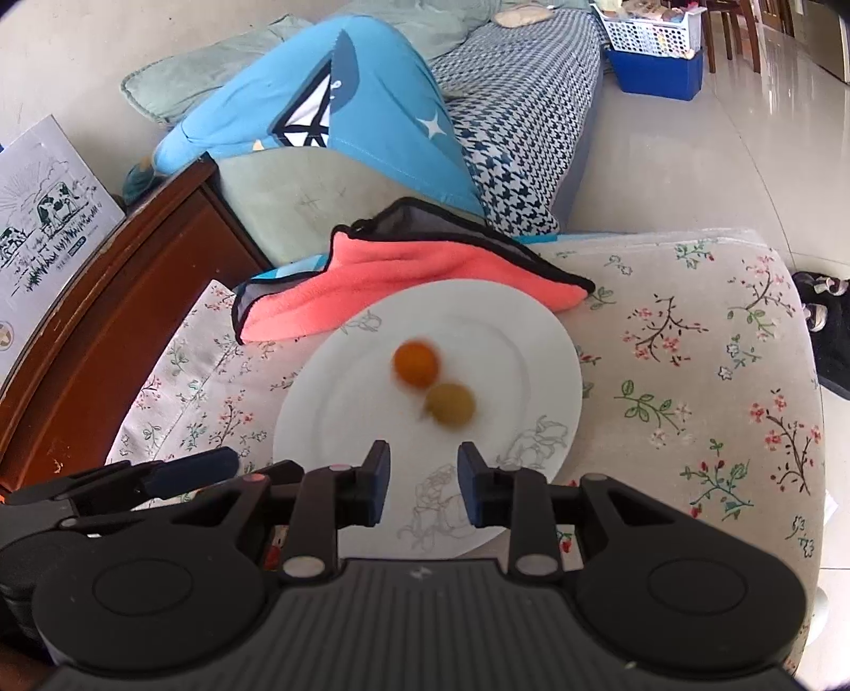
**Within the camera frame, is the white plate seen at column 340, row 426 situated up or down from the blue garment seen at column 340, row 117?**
Down

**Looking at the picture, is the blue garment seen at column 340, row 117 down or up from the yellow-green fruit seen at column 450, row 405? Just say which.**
Up

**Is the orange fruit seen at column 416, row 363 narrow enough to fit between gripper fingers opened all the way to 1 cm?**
No

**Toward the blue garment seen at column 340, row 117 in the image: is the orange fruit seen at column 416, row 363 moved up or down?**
Up

